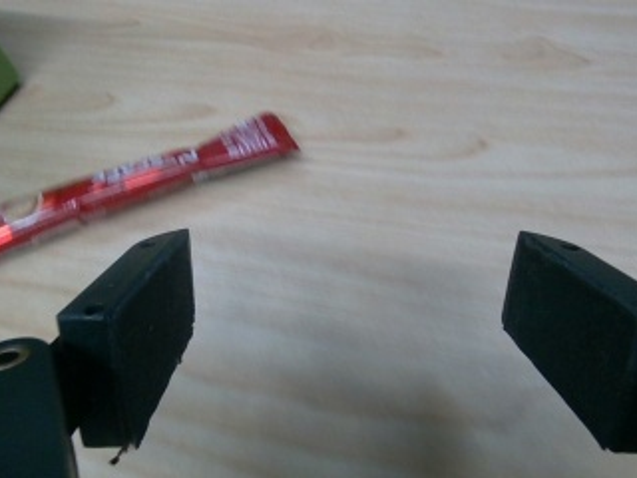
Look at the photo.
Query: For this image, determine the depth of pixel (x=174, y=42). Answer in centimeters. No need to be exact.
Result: approximately 22 centimeters
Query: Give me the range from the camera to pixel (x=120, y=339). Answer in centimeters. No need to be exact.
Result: approximately 7 centimeters
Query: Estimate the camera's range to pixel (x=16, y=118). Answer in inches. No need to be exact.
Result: approximately 8 inches
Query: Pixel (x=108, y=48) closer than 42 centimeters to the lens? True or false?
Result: true
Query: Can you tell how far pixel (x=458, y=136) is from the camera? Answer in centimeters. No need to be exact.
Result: approximately 18 centimeters
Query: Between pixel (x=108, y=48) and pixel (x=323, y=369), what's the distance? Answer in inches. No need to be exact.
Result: approximately 8 inches
